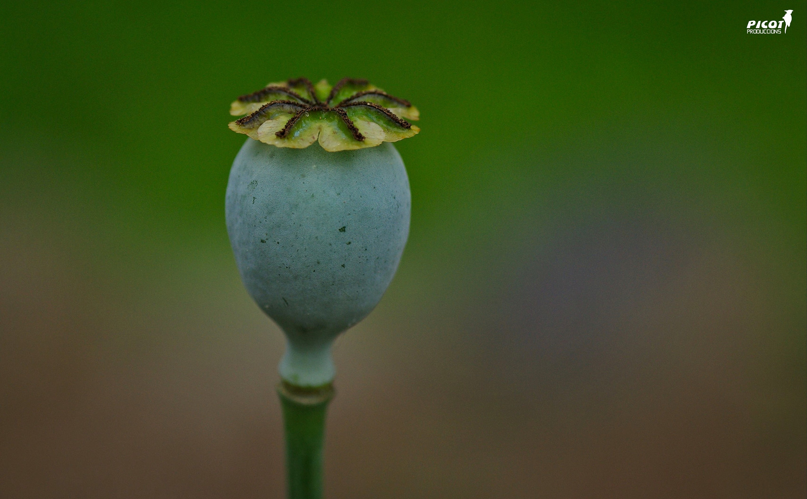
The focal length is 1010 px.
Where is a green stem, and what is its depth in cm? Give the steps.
Position in the image: (304, 438)
Edges: (304, 388), (304, 498)
Size in the image = 498 - 388 = 110 px
Physical size: about 1.8 cm
Depth = focal length * physical size / size in the image = 1010 * 1.8 / 110 = 16.5 cm
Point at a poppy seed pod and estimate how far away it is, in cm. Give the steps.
Position in the image: (315, 233)
Edges: (299, 498), (325, 81)
Size in the image = sqrt((325 - 299)^2 + (498 - 81)^2) = 418 px
Physical size: about 5.9 cm
Depth = focal length * physical size / size in the image = 1010 * 5.9 / 418 = 14.3 cm
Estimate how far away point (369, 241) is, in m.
0.141
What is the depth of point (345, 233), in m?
0.139
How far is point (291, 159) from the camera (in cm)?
13.9
